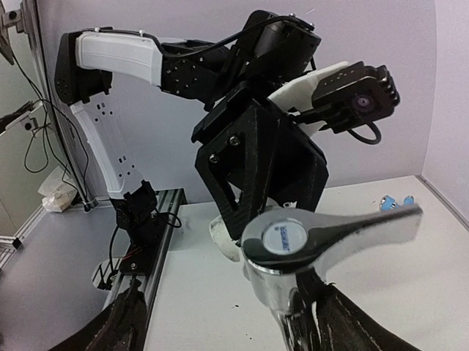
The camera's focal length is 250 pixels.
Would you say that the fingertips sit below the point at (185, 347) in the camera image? No.
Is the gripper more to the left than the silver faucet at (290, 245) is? Yes.
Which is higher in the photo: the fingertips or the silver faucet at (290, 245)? The silver faucet at (290, 245).
